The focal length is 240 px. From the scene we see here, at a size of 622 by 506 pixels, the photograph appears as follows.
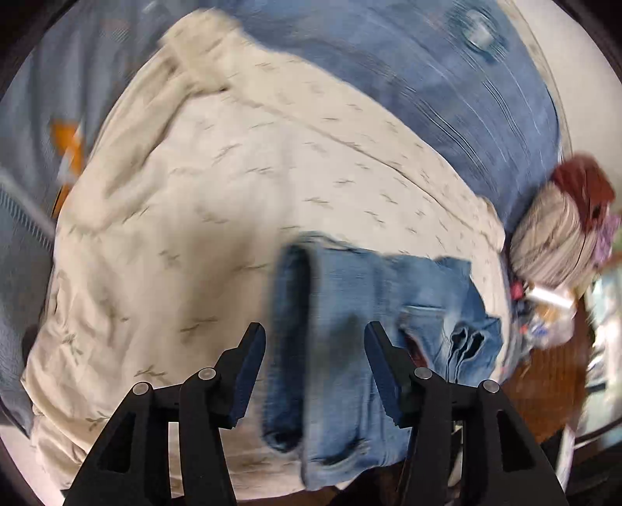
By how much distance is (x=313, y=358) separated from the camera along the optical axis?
131mm

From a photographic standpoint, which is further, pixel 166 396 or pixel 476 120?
pixel 476 120

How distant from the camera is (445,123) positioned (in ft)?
1.137

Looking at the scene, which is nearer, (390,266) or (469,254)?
(390,266)

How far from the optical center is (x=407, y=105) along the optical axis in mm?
325

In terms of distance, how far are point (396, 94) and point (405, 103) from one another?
2.4 centimetres

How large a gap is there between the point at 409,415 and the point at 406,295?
0.441 ft

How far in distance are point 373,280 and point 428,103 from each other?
1.193ft

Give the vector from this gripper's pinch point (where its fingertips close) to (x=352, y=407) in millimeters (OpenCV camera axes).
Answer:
(26, 60, 2)

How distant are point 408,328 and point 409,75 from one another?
38.1cm

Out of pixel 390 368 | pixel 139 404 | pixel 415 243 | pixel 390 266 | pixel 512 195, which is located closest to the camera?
pixel 139 404

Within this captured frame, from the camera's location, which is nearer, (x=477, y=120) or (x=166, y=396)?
(x=166, y=396)

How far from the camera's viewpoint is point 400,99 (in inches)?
12.44

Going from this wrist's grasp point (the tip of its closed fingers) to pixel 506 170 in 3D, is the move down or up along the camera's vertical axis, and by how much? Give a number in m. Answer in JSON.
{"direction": "up", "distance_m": 0.257}

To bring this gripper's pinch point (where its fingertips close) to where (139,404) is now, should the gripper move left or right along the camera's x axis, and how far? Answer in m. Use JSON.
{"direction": "left", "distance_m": 0.055}

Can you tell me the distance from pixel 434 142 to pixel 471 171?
0.135 meters

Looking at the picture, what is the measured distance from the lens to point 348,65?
0.889 ft

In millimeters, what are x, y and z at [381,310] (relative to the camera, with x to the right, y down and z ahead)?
(50, 36, 166)

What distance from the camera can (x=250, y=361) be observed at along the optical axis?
8.7cm

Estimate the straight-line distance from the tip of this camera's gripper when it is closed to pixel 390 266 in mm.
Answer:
88

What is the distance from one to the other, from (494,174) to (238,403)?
641 millimetres

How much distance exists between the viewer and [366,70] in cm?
27.8

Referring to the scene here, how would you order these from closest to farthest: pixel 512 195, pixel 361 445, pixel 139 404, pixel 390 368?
1. pixel 139 404
2. pixel 390 368
3. pixel 361 445
4. pixel 512 195

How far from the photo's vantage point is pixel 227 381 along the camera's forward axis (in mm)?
70

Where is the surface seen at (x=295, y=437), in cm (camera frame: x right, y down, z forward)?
(-1.1, 10.7, 11.6)

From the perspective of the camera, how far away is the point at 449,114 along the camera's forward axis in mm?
334

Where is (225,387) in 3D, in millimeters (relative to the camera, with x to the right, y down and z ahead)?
(-29, 42, 68)
